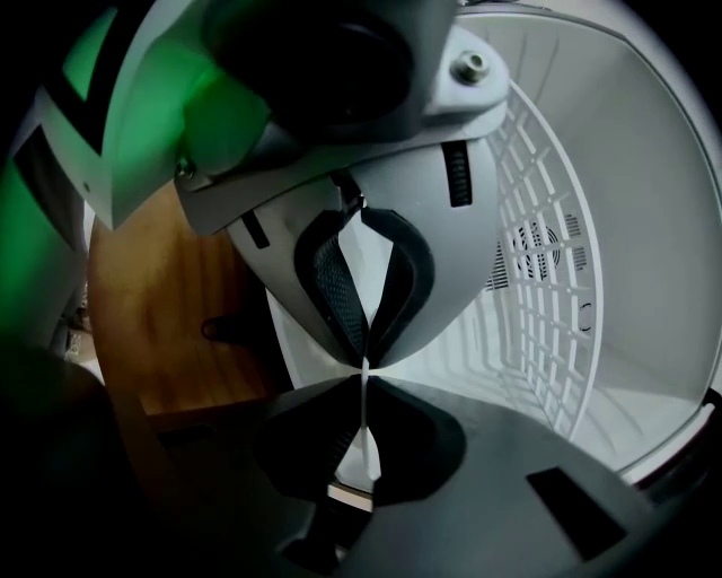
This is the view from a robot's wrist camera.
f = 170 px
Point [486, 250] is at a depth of 6.2 centimetres.
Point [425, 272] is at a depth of 7.3 centimetres.
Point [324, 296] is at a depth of 9.1 centimetres.
